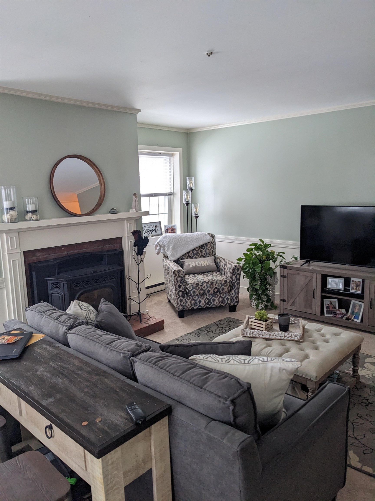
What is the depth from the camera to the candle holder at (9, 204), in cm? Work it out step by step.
Edge pixels: (7, 186), (10, 222)
Physical size across the line of sight ≈ 31.9 cm
Size in the image = √((10 − 7)² + (222 − 186)²) = 36 px
Focal length ≈ 390 px
Depth = focal length × physical size ÷ size in the image = 390 × 31.9 ÷ 36 = 345.6 cm
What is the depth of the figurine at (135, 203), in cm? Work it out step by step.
Edge pixels: (135, 192), (135, 211)
Physical size across the line of sight ≈ 21.6 cm
Size in the image = 211 − 192 = 19 px
Depth = focal length × physical size ÷ size in the image = 390 × 21.6 ÷ 19 = 443.4 cm
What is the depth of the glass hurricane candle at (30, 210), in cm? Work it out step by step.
Edge pixels: (30, 196), (32, 220)
Physical size across the line of sight ≈ 21.8 cm
Size in the image = √((32 − 30)² + (220 − 196)²) = 24 px
Depth = focal length × physical size ÷ size in the image = 390 × 21.8 ÷ 24 = 354.2 cm
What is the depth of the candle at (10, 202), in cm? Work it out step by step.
Edge pixels: (7, 186), (10, 223)
Physical size across the line of sight ≈ 31.9 cm
Size in the image = √((10 − 7)² + (223 − 186)²) = 37 px
Depth = focal length × physical size ÷ size in the image = 390 × 31.9 ÷ 37 = 336.2 cm
